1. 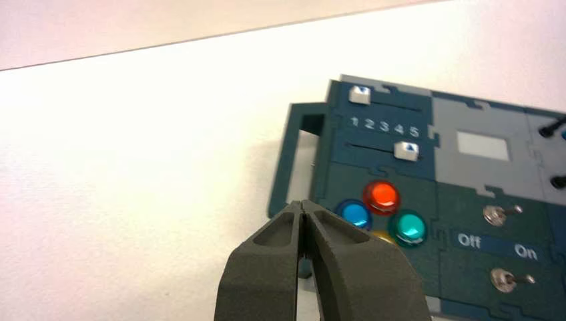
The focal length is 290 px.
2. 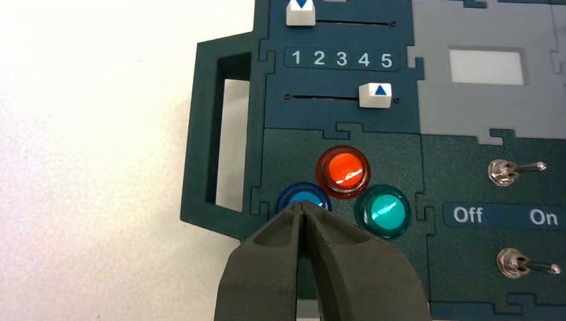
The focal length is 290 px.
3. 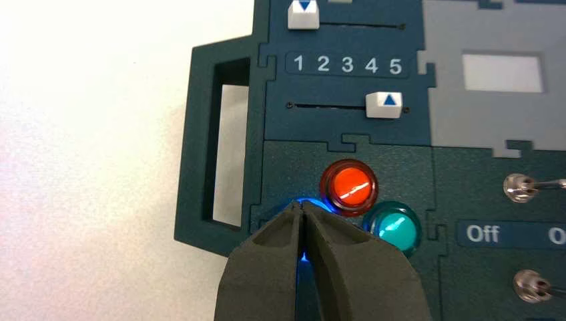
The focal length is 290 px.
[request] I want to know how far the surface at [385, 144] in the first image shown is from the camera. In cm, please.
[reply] 28.3
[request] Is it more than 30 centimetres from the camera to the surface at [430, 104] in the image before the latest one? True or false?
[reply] False.
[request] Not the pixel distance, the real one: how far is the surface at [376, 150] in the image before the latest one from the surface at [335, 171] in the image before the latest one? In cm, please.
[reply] 3.3
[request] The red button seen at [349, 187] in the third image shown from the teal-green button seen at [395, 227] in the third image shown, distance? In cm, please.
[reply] 3.2
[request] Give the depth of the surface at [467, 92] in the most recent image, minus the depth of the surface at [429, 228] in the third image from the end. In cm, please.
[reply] -6.8
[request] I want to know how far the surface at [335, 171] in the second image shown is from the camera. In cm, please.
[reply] 17.0
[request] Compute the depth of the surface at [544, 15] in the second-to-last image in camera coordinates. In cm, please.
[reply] 20.3
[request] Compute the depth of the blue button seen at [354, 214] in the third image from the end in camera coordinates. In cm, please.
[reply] 24.3
